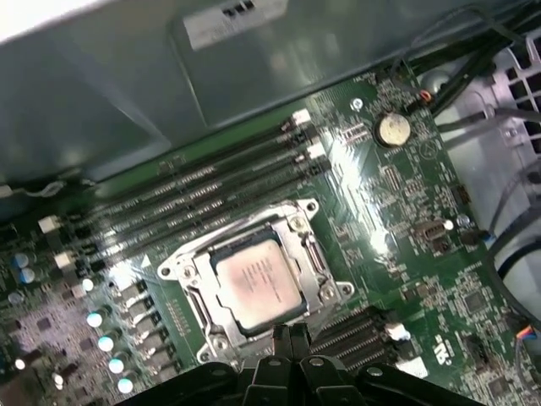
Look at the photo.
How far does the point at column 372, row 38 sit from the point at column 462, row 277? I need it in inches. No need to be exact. That's roughly 6 inches.
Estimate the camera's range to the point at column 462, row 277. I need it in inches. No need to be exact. Maybe 8 inches.
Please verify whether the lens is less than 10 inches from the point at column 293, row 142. Yes.
